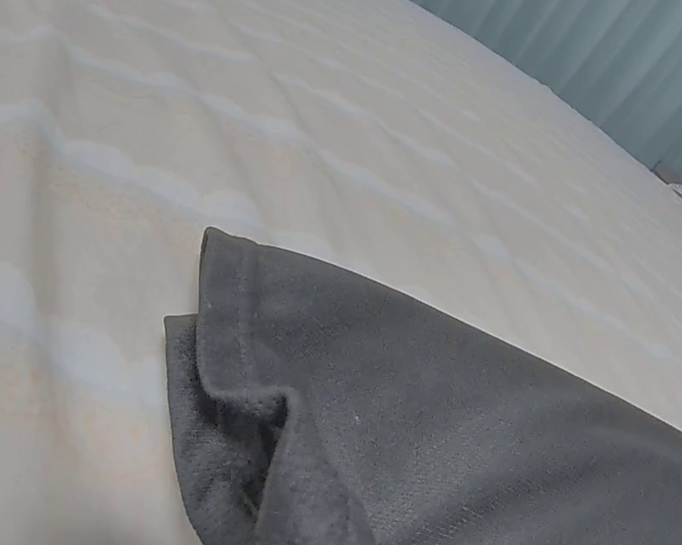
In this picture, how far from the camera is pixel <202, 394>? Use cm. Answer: roughly 11.0 cm
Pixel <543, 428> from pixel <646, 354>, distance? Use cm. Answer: roughly 16.9 cm
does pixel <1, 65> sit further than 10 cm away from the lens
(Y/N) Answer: Y
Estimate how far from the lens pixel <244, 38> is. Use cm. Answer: roughly 30.1 cm
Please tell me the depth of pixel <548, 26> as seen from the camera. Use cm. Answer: roughly 134.1 cm
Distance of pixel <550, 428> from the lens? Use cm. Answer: roughly 16.4 cm
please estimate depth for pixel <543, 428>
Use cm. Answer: roughly 16.1 cm
